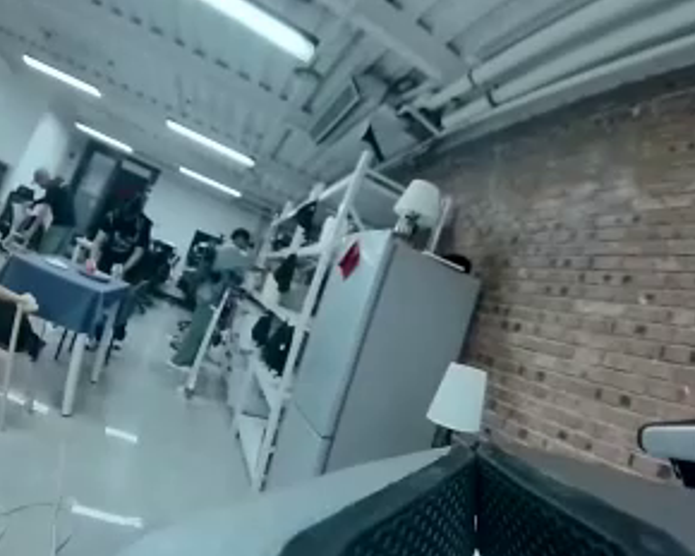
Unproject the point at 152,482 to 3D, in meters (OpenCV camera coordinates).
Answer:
(-1.044, 1.018, 1.731)

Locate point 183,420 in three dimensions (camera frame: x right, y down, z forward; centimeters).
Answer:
(-121.6, 100.6, 258.1)

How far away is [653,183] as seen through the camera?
38.34 inches

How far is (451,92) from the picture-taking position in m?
1.83

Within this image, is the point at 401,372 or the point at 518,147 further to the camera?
the point at 518,147

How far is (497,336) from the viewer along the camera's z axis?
4.886 ft

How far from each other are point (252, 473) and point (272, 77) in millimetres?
3200

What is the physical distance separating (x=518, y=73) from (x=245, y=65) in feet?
8.57

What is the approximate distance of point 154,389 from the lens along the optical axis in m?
2.94

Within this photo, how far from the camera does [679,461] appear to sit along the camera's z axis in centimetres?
20.7

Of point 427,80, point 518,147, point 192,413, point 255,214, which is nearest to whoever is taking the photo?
point 518,147

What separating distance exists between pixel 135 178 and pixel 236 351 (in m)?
4.38

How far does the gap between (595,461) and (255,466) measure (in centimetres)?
162.7

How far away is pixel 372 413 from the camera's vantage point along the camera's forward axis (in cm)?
143.4

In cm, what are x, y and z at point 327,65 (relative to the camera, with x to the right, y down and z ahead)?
(-24.1, -169.9, 274.1)

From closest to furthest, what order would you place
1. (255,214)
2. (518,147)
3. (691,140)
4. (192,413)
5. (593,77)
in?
1. (691,140)
2. (593,77)
3. (518,147)
4. (192,413)
5. (255,214)

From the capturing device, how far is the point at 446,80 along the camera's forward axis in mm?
2009

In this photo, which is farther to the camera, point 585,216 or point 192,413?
point 192,413

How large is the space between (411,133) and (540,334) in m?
1.90

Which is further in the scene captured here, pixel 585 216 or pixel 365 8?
pixel 365 8

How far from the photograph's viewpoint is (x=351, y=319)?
1.46 meters

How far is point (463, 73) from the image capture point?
80.00 inches

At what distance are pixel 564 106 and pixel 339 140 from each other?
7.125 ft
